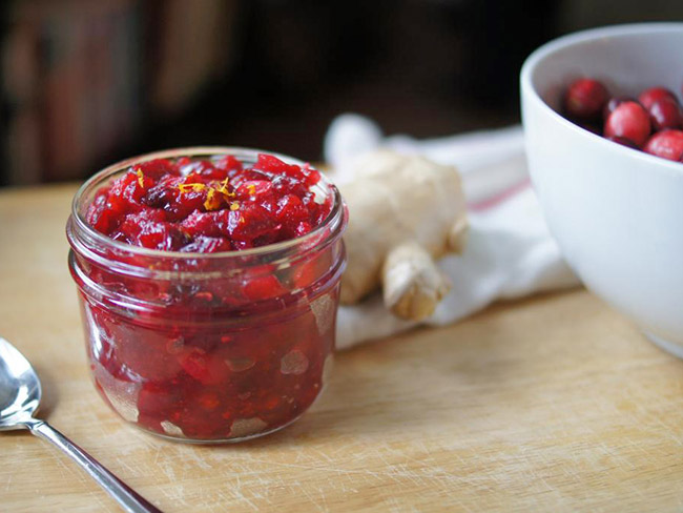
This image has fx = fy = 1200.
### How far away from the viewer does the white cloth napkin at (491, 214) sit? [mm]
466 millimeters

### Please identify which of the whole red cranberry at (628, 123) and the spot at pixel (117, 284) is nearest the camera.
The spot at pixel (117, 284)

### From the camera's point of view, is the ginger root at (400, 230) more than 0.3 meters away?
Yes

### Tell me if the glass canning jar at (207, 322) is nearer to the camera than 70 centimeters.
Yes

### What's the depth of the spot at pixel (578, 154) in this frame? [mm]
348 millimeters

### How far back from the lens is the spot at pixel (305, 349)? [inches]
13.3 inches

